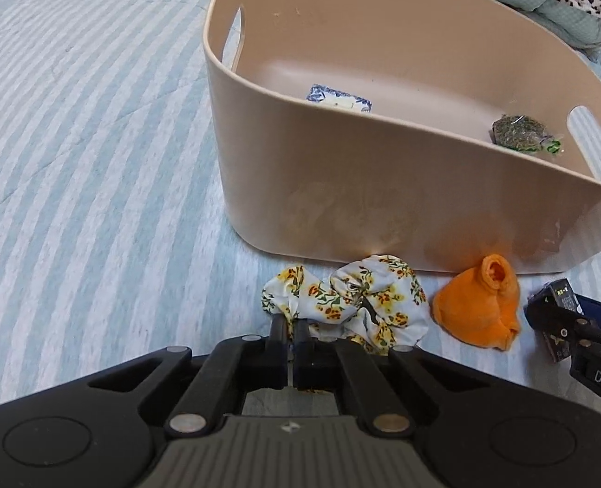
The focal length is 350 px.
Q1. For this photo, is the floral scrunchie seen at 349,303 or the dark green packet seen at 520,133 closer to the camera?
A1. The floral scrunchie.

Q2. What's the camera's distance to the striped bed seen at 58,144? Report lengths in meters.
A2. 0.198 m.

Q3. Depth of the point at 328,73 from the viewer? Report lengths in meters.
A3. 0.271 m.

Q4. Estimate, in the real 3D scene, the distance from the point at 112,353 to the point at 48,159. Report lengths in meters.
A4. 0.147 m.

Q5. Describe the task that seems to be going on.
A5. The gripper seems to be handling a floral scrunchie next to a beige bin, perhaps to put it inside with the other small items.

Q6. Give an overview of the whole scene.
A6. A beige plastic bin with handle openings sits on a blue-and-white striped fabric surface, with a small blue-and-white item and a dark green wrapped item inside it. In front of it are a white floral scrunchie, an orange soft-looking object and a small dark boxy item. A black two-fingered gripper reaches in from the bottom edge, with its tips at the scrunchie.

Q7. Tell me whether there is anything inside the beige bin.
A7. Yes, a couple of small items are visible inside the bin.

